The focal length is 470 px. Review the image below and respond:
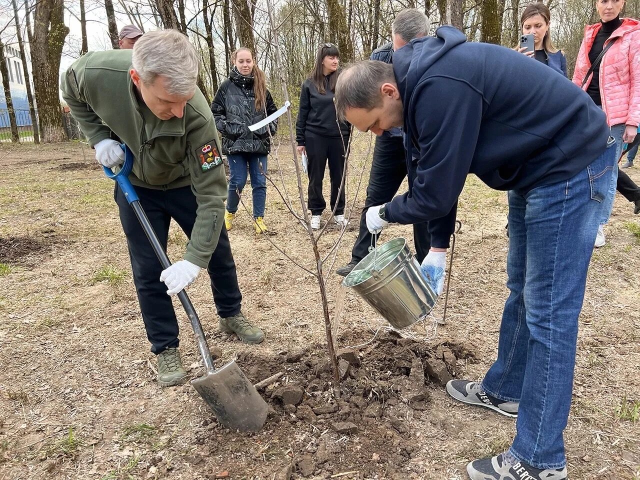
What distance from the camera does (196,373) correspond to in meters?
2.62

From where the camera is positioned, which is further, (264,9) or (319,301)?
(319,301)

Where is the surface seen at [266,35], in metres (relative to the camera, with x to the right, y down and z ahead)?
(-0.39, -1.51, 3.50)

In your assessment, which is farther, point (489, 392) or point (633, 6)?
point (633, 6)

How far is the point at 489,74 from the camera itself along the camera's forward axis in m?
1.46

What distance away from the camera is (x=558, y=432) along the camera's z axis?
64.8 inches

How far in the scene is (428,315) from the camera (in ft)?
10.4

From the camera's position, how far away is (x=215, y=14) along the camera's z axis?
16.5 m

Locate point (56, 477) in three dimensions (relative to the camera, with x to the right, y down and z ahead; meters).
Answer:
(-1.08, 0.97, 1.94)

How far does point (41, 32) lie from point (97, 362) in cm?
1490

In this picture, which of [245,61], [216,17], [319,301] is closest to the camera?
[319,301]

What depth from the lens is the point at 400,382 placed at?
234 centimetres

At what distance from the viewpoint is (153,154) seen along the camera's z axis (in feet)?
7.09

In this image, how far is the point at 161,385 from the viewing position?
2518 mm

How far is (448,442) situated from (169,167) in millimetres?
1781

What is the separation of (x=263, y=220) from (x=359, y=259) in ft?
7.04

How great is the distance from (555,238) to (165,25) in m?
8.40

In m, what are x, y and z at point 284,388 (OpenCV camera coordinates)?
(-0.17, 0.70, 2.23)

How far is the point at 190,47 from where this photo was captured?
1860 millimetres

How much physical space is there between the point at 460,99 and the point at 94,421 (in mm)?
2154

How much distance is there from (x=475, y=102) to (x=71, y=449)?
7.04 ft

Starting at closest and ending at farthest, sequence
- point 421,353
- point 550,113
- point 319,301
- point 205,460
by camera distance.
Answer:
point 550,113 → point 205,460 → point 421,353 → point 319,301

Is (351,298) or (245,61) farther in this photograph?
(245,61)
